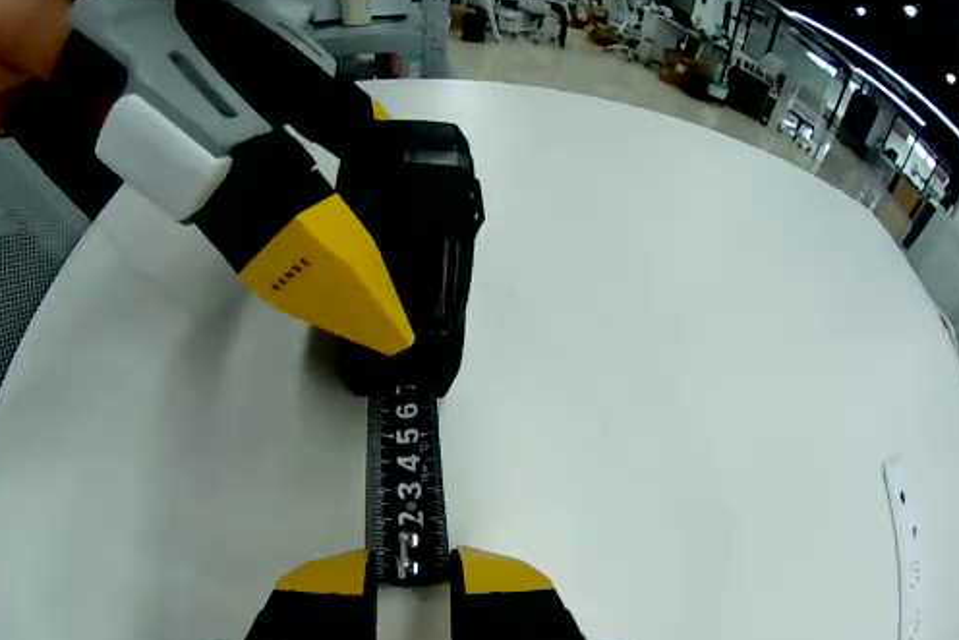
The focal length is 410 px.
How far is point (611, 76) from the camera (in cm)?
274.1
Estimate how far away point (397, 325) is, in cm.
10.8
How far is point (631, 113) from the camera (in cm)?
35.7
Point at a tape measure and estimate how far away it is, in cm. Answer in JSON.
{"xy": [408, 542], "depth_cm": 11.3}
